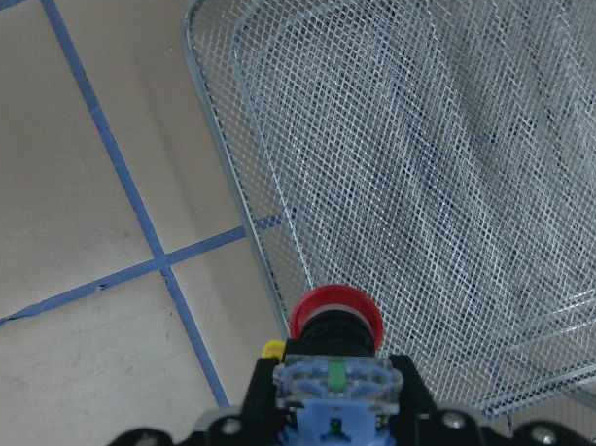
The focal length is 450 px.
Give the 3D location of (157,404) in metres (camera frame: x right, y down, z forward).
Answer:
(-0.128, 0.165, 0.411)

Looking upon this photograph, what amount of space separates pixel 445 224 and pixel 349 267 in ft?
0.26

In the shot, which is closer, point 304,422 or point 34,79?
point 304,422

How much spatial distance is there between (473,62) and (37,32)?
1.114 feet

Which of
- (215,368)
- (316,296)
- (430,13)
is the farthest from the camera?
(215,368)

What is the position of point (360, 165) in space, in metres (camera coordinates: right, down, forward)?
(0.047, -0.043, 0.341)

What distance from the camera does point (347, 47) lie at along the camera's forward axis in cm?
32.9

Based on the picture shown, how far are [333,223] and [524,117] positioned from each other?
16.1 centimetres

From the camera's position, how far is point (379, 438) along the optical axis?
0.403ft

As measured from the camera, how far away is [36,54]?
0.36 m

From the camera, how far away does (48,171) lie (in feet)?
1.24

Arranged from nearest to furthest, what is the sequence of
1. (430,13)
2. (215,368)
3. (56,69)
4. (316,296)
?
(316,296), (430,13), (56,69), (215,368)

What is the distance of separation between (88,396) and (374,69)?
37.4 cm

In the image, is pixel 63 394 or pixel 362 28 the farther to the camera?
pixel 63 394

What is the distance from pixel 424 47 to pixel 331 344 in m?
0.26

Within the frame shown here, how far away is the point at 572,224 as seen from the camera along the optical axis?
33.7 centimetres

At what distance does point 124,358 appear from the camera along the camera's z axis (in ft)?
1.32

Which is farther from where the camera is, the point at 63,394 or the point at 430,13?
the point at 63,394

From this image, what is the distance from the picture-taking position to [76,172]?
377 millimetres

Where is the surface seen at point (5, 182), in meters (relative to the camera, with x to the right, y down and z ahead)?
(-0.245, -0.034, 0.378)

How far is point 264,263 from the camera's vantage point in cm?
23.5

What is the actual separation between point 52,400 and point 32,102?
0.866 feet

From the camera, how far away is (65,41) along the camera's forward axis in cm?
36.0
